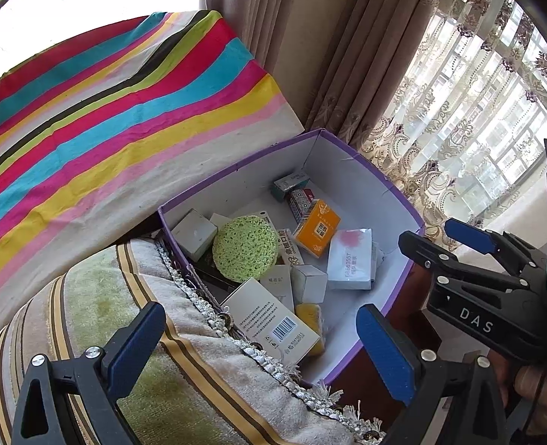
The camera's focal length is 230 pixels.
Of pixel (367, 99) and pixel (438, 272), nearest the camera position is pixel (438, 272).
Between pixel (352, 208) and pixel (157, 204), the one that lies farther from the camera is pixel (352, 208).
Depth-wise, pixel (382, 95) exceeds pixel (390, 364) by 67.1 cm.
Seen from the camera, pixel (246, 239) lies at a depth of 27.2 cm.
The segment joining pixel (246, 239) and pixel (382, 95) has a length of 83.9 cm.
